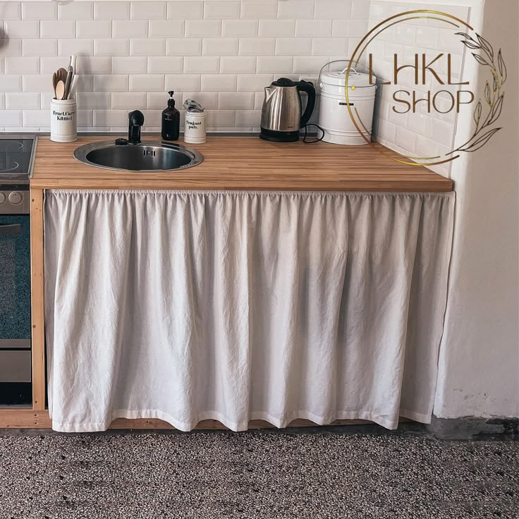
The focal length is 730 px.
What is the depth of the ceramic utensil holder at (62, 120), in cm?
284.8
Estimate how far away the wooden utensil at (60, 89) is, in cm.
282.8
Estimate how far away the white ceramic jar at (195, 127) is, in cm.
293.0
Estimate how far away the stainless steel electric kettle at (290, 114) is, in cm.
297.7
